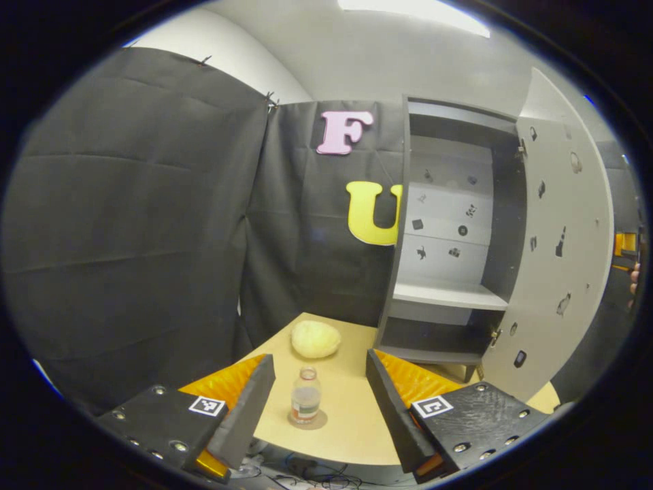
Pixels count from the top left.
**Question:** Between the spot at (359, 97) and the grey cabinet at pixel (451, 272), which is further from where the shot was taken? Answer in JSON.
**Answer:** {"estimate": "spot at (359, 97)"}

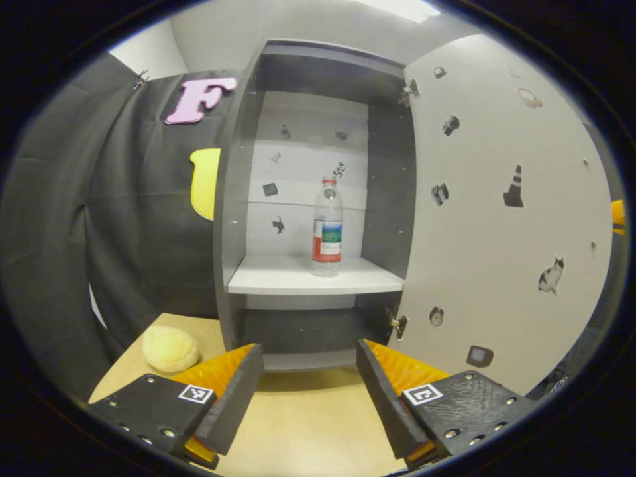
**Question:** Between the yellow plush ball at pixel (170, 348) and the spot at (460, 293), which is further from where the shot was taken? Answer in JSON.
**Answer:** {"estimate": "yellow plush ball at pixel (170, 348)"}

